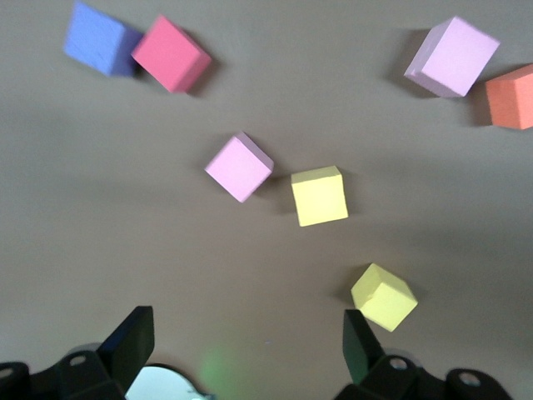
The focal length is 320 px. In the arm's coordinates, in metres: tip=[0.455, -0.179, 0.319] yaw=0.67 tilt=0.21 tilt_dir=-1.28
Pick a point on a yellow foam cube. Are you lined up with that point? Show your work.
Yellow foam cube: at (384, 297)
Where the gripper would land: (278, 184)
Error right in the image ≈ 0.149 m
Error up in the image ≈ -0.153 m
Image right, in the arm's axes = (cos(yaw), sin(yaw)) = (cos(0.67), sin(0.67)) = (0.784, 0.621)
Image up, in the arm's axes = (-sin(yaw), cos(yaw)) = (-0.621, 0.784)
Move = error right × image right + error up × image up = 0.149 × (0.784, 0.621) + (-0.153) × (-0.621, 0.784) = (0.212, -0.027) m
Target = tip + move = (0.455, -0.179) + (0.212, -0.027) = (0.667, -0.206) m
Length of the move = √(0.212² + (-0.027)²) = 0.214 m
Lined up (within 0.02 m)? 0.214 ≥ 0.02, so no
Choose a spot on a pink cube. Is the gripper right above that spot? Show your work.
Pink cube: at (452, 57)
Where the gripper would land: (278, 184)
Error right in the image ≈ 0.199 m
Error up in the image ≈ 0.158 m
Image right, in the arm's axes = (cos(yaw), sin(yaw)) = (cos(0.67), sin(0.67)) = (0.784, 0.621)
Image up, in the arm's axes = (-sin(yaw), cos(yaw)) = (-0.621, 0.784)
Move = error right × image right + error up × image up = 0.199 × (0.784, 0.621) + 0.158 × (-0.621, 0.784) = (0.058, 0.247) m
Target = tip + move = (0.455, -0.179) + (0.058, 0.247) = (0.513, 0.068) m
Length of the move = √(0.058² + 0.247²) = 0.254 m
Lined up (within 0.02 m)? 0.254 ≥ 0.02, so no
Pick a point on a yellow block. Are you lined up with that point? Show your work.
Yellow block: at (317, 187)
Where the gripper would land: (278, 184)
Error right in the image ≈ 0.052 m
Error up in the image ≈ 0.008 m
Image right, in the arm's axes = (cos(yaw), sin(yaw)) = (cos(0.67), sin(0.67)) = (0.784, 0.621)
Image up, in the arm's axes = (-sin(yaw), cos(yaw)) = (-0.621, 0.784)
Move = error right × image right + error up × image up = 0.052 × (0.784, 0.621) + 0.008 × (-0.621, 0.784) = (0.036, 0.039) m
Target = tip + move = (0.455, -0.179) + (0.036, 0.039) = (0.491, -0.140) m
Length of the move = √(0.036² + 0.039²) = 0.053 m
Lined up (within 0.02 m)? 0.053 ≥ 0.02, so no
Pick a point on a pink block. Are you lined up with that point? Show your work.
Pink block: at (167, 53)
Where the gripper would land: (278, 184)
Error right in the image ≈ -0.124 m
Error up in the image ≈ 0.172 m
Image right, in the arm's axes = (cos(yaw), sin(yaw)) = (cos(0.67), sin(0.67)) = (0.784, 0.621)
Image up, in the arm's axes = (-sin(yaw), cos(yaw)) = (-0.621, 0.784)
Move = error right × image right + error up × image up = -0.124 × (0.784, 0.621) + 0.172 × (-0.621, 0.784) = (-0.204, 0.058) m
Target = tip + move = (0.455, -0.179) + (-0.204, 0.058) = (0.251, -0.121) m
Length of the move = √((-0.204)² + 0.058²) = 0.212 m
Lined up (within 0.02 m)? 0.212 ≥ 0.02, so no
